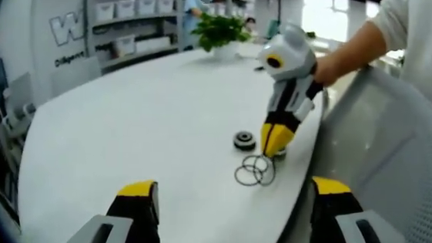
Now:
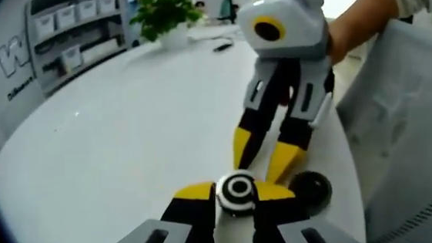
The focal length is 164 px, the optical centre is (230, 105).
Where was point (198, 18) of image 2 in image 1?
[246, 39]
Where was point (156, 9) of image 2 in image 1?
[213, 28]
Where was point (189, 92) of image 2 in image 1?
[231, 94]
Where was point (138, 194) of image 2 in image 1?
[193, 136]
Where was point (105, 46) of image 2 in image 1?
[158, 42]
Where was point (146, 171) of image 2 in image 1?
[199, 127]
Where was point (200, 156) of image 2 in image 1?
[230, 126]
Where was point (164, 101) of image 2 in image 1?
[214, 97]
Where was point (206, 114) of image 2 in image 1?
[239, 108]
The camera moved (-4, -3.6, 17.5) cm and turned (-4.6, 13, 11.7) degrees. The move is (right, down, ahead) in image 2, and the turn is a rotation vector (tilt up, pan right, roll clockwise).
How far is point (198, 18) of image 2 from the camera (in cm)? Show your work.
Same point in image 1: (246, 39)
Lens distortion: too large to triangulate
Estimated depth ≈ 68.6 cm
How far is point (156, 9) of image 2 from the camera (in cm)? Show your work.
Same point in image 1: (213, 28)
Lens distortion: too large to triangulate
Estimated depth ≈ 57.6 cm
